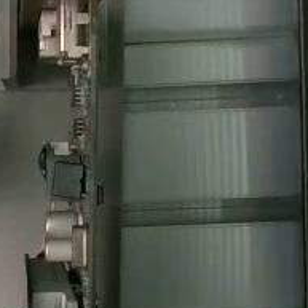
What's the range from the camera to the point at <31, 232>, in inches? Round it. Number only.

8

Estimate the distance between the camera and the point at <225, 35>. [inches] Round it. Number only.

9

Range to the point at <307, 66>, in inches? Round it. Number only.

8

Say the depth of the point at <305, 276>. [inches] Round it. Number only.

8

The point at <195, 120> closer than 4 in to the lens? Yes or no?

no

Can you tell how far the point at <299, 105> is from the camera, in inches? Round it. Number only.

9

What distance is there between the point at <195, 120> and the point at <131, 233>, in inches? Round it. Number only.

2

